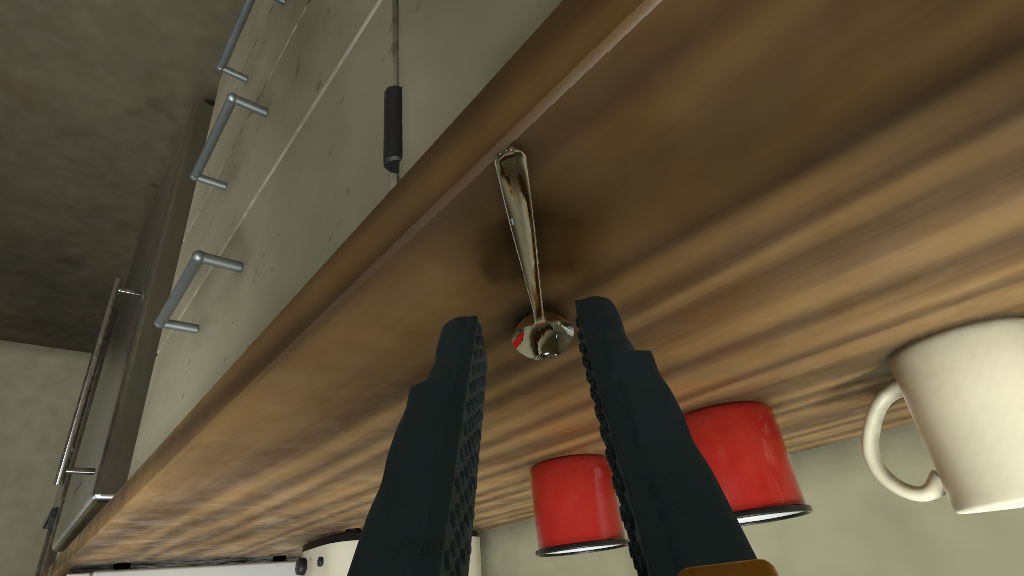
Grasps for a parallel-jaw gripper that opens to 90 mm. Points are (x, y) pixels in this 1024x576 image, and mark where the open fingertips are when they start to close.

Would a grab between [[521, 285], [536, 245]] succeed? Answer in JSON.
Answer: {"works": false, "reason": "too_narrow"}

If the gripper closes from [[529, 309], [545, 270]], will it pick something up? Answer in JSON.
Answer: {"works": false, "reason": "too_narrow"}

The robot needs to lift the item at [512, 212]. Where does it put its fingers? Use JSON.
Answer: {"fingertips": [[491, 271], [565, 261]]}

